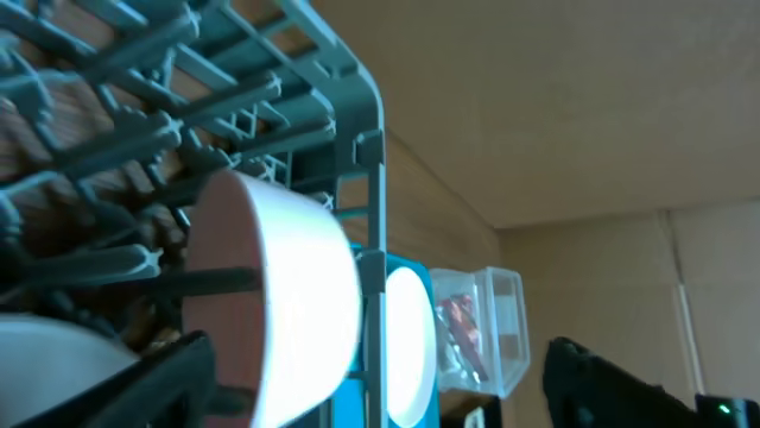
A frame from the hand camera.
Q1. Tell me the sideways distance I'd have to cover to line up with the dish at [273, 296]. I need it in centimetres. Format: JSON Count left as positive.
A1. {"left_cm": 3.7}

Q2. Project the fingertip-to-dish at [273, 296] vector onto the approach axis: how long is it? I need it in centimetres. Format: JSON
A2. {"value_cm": 3.7}

